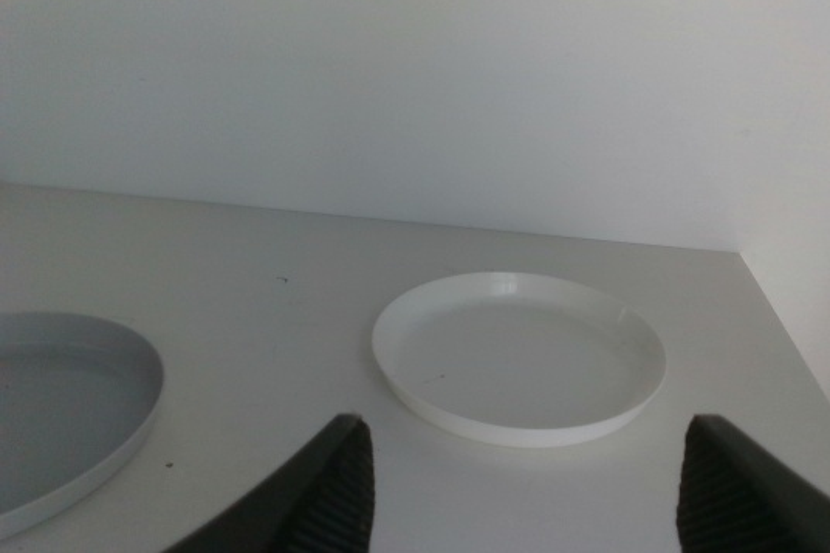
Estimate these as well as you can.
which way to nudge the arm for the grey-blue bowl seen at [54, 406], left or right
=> Left
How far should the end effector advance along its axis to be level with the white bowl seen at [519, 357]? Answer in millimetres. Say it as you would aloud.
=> Three hundred twelve millimetres
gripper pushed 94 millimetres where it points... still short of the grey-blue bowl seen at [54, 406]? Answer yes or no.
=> Yes
